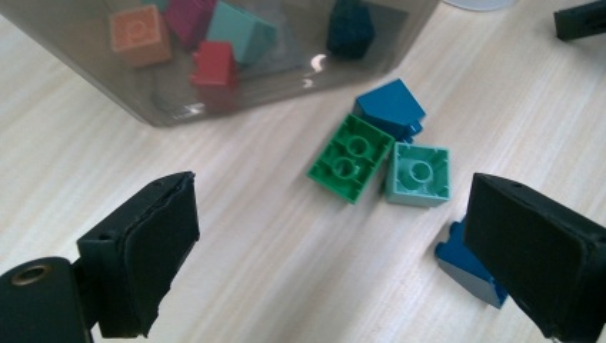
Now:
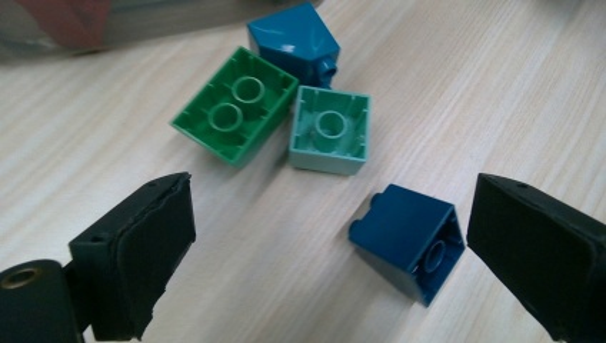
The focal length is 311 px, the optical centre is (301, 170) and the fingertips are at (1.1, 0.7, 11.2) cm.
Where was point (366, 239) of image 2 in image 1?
[452, 258]
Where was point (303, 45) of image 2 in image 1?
[398, 113]
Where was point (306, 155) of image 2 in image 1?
[406, 195]
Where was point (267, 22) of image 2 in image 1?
[370, 96]
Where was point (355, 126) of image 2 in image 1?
[435, 170]
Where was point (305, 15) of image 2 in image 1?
[398, 90]
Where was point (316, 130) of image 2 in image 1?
[411, 176]
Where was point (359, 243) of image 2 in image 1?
[447, 260]
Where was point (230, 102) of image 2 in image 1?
[347, 156]
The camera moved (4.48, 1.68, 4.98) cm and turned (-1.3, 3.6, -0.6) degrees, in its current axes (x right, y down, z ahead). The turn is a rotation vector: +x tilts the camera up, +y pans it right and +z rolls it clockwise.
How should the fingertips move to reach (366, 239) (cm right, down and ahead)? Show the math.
Match in image 1: (452, 258)
Lens distortion: small
With the camera's turn undone = (452, 258) rotated by (1.3, -3.6, 0.6) degrees = (427, 250)
Shift in x = 427 - 366 = 61 px
Pixels from centre = 427 - 301 = 126 px
Depth = (focal length * move right - pixels from centre * move ahead) / shift = (311 * 4.48 - 126 * 4.98) / 61 = (1393.28 - 627.48) / 61 = 765.8 / 61 = 12.6 cm
Right of the camera = (x - centre x) * depth / focal length = (366 - 301) * 12.6 / 311 = 2.6 cm
Down from the camera = (y - centre y) * depth / focal length = (239 - 170) * 12.6 / 311 = 2.8 cm
Offset = (right, down, depth) - fingertips = (2.6, 2.8, 12.6) - (1.1, 0.7, 11.2) = (1.5, 2.1, 1.4) cm
Would closing now pinch that exact spot? no
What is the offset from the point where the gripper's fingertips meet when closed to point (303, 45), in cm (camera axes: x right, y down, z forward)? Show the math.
Match in image 1: (398, 113)
Lens distortion: small
With the camera's turn undone = (398, 113) rotated by (1.3, -3.6, 0.6) degrees = (378, 108)
Shift in x = 378 - 303 = 75 px
Pixels from centre = 378 - 301 = 77 px
Depth = (focal length * move right - pixels from centre * move ahead) / shift = (311 * 4.48 - 77 * 4.98) / 75 = (1393.28 - 383.46) / 75 = 1009.82 / 75 = 13.5 cm
Right of the camera = (x - centre x) * depth / focal length = (303 - 301) * 13.5 / 311 = 0.1 cm
Down from the camera = (y - centre y) * depth / focal length = (45 - 170) * 13.5 / 311 = -5.4 cm
Offset = (right, down, depth) - fingertips = (0.1, -5.4, 13.5) - (1.1, 0.7, 11.2) = (-1.0, -6.1, 2.3) cm
Would closing now pinch that exact spot? no
